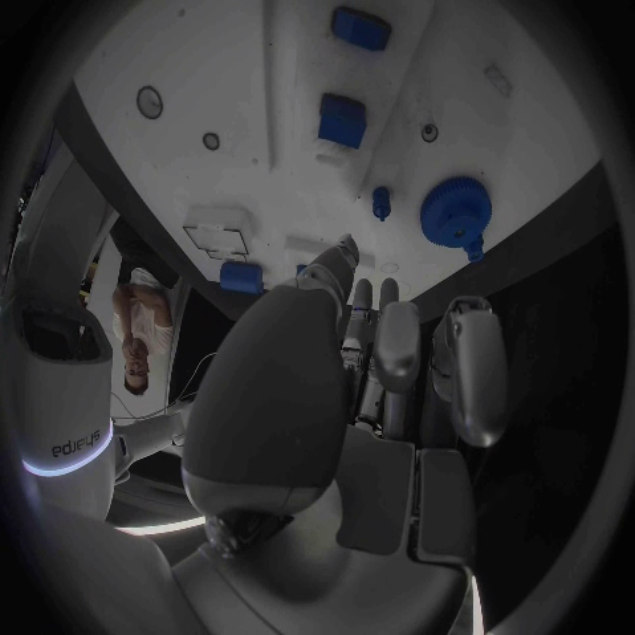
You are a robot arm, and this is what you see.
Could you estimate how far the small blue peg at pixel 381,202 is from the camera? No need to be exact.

12 cm.

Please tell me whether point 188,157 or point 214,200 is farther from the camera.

Point 214,200.

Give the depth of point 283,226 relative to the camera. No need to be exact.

18 cm.

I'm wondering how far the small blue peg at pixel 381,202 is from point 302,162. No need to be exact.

6 cm.

